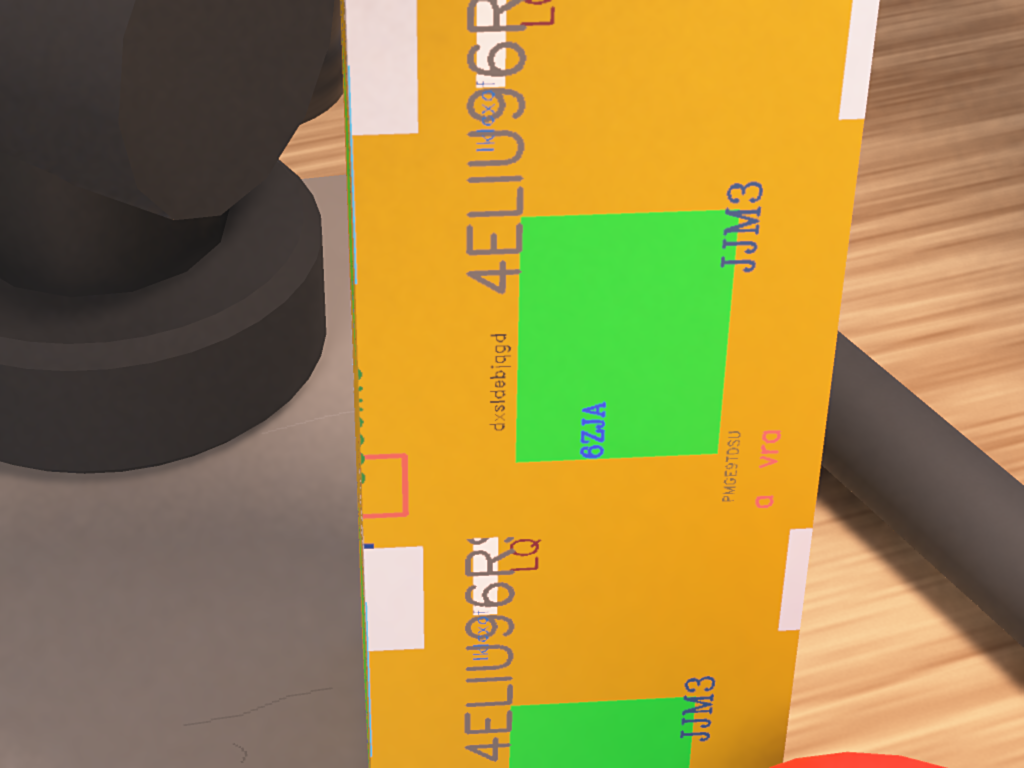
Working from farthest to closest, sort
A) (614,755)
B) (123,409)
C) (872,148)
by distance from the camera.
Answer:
(872,148)
(123,409)
(614,755)

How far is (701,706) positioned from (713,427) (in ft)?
0.194

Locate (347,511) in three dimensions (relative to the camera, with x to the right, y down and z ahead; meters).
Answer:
(-0.035, 0.027, 0.489)

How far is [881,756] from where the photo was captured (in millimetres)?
347

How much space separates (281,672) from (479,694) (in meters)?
0.088

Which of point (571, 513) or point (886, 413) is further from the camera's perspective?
point (886, 413)

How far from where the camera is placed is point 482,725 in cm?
37.7

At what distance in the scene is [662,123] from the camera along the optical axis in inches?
12.17

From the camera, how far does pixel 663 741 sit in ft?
1.256

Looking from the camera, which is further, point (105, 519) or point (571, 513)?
point (105, 519)

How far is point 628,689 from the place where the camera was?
37.5 centimetres

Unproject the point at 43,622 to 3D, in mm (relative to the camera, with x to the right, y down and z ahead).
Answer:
(-94, 48, 460)

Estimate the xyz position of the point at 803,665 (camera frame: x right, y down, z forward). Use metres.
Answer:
(0.058, 0.056, 0.457)

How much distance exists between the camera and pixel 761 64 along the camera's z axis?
0.305 meters

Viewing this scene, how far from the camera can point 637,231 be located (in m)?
0.319

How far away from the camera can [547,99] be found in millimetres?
305

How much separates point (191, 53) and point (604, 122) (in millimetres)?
162

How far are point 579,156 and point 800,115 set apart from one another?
30mm

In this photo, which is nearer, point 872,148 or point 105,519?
point 105,519

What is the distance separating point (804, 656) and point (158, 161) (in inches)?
6.34

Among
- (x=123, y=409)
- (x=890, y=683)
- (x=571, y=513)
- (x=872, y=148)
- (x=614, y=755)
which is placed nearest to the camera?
(x=571, y=513)

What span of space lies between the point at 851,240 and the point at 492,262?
271mm

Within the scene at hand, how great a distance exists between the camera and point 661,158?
312 millimetres
